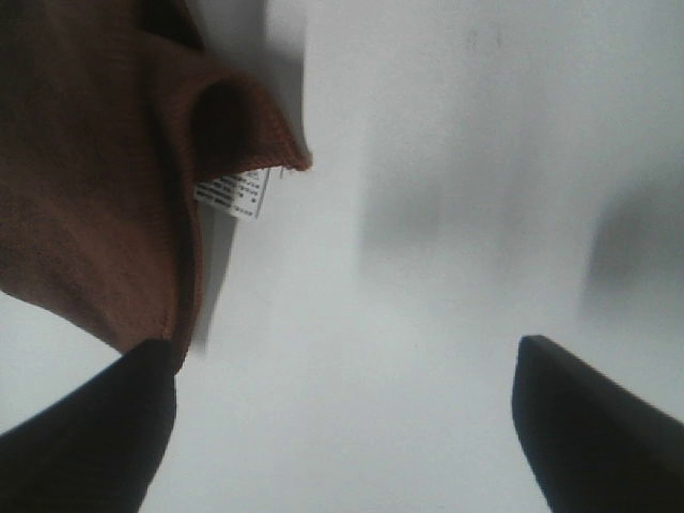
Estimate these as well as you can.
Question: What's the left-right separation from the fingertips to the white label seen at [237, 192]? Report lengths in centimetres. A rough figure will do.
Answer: left 3 cm

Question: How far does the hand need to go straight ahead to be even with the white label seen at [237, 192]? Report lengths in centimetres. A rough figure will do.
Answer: 8 cm

